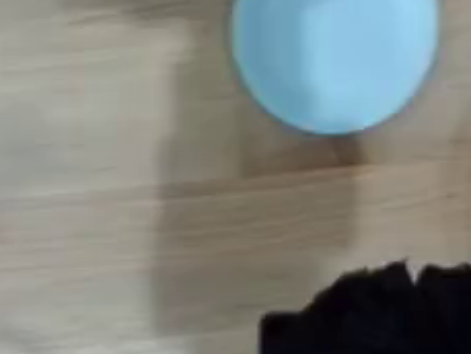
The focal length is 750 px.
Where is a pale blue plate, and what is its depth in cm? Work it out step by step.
Position in the image: (334, 25)
Opposite edges: (231, 26), (439, 26)
Apparent span = 439 - 231 = 208 px
True span ≈ 11.7 cm
Depth = focal length × true span / apparent span = 750 × 11.7 / 208 = 42.2 cm
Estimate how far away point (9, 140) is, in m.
0.41
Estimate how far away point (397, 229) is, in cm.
45.2
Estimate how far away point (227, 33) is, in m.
0.42
